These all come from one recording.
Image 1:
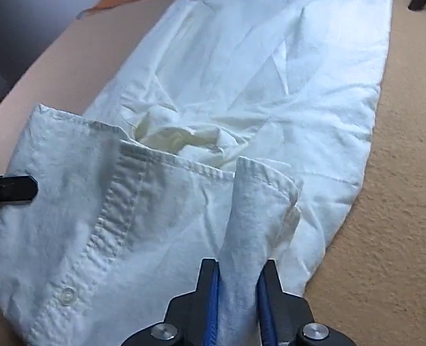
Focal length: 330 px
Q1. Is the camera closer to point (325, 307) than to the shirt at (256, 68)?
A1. Yes

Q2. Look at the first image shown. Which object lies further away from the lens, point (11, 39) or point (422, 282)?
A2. point (11, 39)

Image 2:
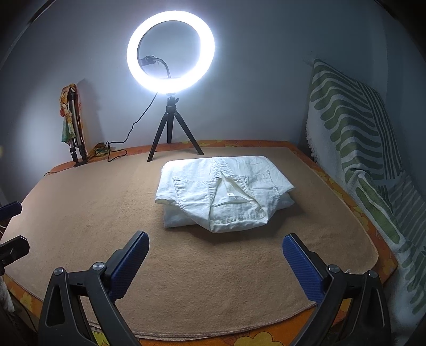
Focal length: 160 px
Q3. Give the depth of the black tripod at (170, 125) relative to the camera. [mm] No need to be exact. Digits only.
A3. 513

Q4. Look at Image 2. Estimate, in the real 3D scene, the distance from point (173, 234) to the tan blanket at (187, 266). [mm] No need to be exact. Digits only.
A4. 65

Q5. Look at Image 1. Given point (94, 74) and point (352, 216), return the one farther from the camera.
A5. point (94, 74)

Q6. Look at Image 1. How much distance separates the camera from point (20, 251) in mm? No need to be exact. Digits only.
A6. 233

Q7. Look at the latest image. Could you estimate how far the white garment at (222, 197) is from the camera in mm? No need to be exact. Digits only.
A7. 299

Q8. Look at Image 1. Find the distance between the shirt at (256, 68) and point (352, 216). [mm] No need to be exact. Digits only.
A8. 148

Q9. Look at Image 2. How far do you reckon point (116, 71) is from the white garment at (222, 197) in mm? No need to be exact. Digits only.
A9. 559

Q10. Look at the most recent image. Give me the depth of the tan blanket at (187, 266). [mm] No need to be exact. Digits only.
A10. 215

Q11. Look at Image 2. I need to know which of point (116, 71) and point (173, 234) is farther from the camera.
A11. point (116, 71)

